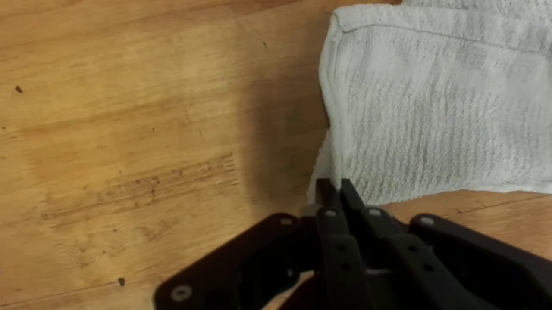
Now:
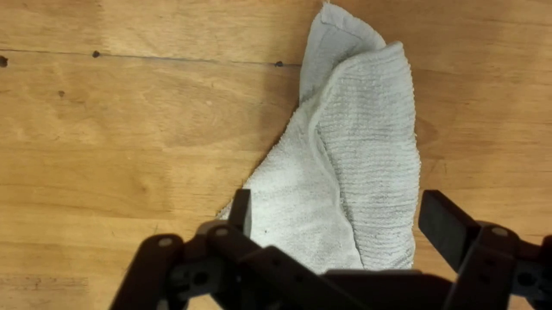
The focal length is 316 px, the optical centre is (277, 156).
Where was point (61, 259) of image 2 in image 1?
[188, 126]
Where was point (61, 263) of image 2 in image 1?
[188, 133]
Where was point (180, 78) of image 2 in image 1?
out of view
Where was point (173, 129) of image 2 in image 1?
out of view
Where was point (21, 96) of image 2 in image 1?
out of view
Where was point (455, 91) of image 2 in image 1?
out of view
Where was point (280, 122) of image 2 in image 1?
out of view
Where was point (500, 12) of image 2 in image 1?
out of view
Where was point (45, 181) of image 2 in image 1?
out of view
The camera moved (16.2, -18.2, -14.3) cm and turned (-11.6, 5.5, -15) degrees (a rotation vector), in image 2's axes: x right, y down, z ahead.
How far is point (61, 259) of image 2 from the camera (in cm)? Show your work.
In image 1: (188, 126)
Lens distortion: small
Corrected for the turn = (188, 126) rotated by (11.6, -5.5, 15) degrees = (170, 29)
Disparity in y = 29 - 259 = -230 px
Pixels from centre = 29 - 156 = -127 px
Depth = (focal length * move down - pixels from centre * move ahead) / disparity = (316 * (-18.2) - (-127) * (-14.3)) / (-230) = (-5751.2 - 1816.1) / (-230) = -7567.3 / (-230) = 32.9 cm
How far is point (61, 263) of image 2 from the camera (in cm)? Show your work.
In image 1: (188, 133)
Lens distortion: small
Corrected for the turn = (188, 133) rotated by (11.6, -5.5, 15) degrees = (168, 37)
Disparity in y = 37 - 263 = -226 px
Pixels from centre = 37 - 156 = -119 px
Depth = (focal length * move down - pixels from centre * move ahead) / disparity = (316 * (-18.2) - (-119) * (-14.3)) / (-226) = (-5751.2 - 1701.7) / (-226) = -7452.9 / (-226) = 33.0 cm
